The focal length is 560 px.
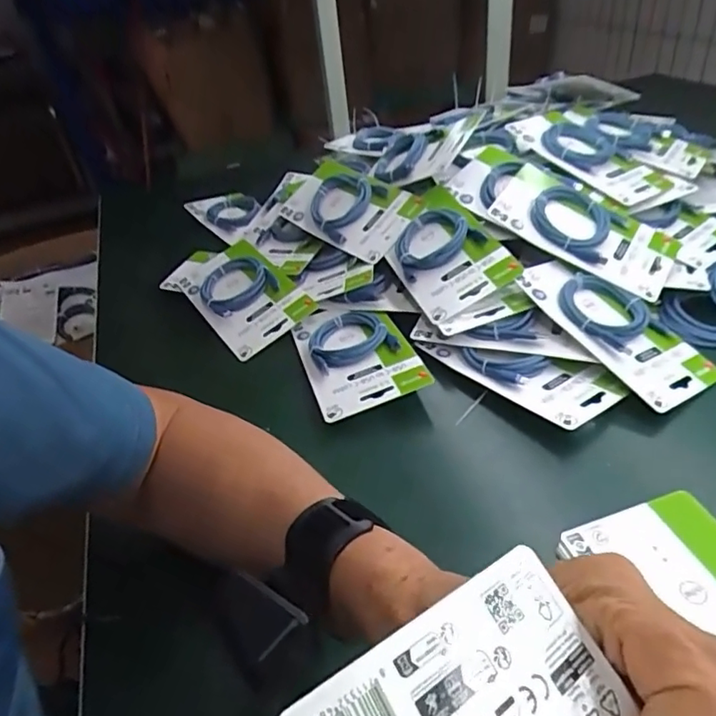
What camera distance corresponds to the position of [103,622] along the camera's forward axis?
34.1cm

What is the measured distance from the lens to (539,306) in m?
0.524

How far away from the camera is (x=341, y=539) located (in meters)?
0.263

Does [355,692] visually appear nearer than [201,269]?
Yes

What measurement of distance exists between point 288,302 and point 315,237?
0.115m

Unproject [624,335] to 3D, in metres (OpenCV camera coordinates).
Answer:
(0.233, -0.020, 0.492)

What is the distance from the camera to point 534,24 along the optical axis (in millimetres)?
2182

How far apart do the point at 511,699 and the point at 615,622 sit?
0.042 metres

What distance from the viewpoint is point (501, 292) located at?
540 mm

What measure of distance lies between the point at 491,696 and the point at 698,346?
473 mm

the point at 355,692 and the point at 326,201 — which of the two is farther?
the point at 326,201

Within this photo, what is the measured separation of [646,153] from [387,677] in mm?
703

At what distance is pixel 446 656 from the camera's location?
5.99 inches

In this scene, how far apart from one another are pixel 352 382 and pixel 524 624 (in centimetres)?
35.1

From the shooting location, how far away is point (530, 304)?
0.526 m

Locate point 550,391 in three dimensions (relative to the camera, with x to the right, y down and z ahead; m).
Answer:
(0.162, 0.029, 0.474)

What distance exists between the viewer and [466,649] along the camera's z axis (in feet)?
0.511

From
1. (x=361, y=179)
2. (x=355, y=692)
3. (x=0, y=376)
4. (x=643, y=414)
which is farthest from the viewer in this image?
(x=361, y=179)

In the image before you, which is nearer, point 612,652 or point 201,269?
point 612,652

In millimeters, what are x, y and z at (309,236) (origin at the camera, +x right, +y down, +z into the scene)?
(-59, -150, 694)

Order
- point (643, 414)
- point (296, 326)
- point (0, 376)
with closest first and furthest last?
point (0, 376), point (643, 414), point (296, 326)

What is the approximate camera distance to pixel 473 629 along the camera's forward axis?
0.525ft

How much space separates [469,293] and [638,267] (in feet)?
0.550
